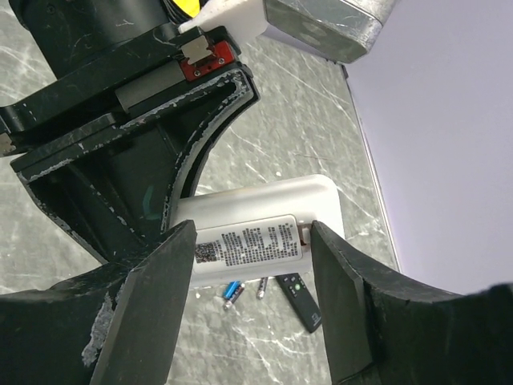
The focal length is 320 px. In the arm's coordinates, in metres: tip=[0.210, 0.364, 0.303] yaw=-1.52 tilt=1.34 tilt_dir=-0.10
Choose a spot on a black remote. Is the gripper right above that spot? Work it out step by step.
Black remote: at (294, 289)
Spot straight below the gripper: (251, 229)
Offset right in the image ~ 0.242 m
Offset up in the image ~ 0.019 m (measured in the arm's xy plane; from this camera angle, the point appears below the landing spot)
Image right, in the arm's axes = (cos(yaw), sin(yaw)) = (cos(-1.52), sin(-1.52)) = (0.051, -0.999)
Image up, in the arm's axes = (-sin(yaw), cos(yaw)) = (0.999, 0.051)
Move = offset right * image right + offset up * image up = 0.242 * (0.051, -0.999) + 0.019 * (0.999, 0.051) = (0.031, -0.241) m
Target = tip + move = (0.210, 0.364) + (0.031, -0.241) = (0.241, 0.123) m
Distance to move = sqrt(0.031**2 + (-0.241)**2) = 0.243 m
Lined up (within 0.02 m)? 0.243 >= 0.02, so no
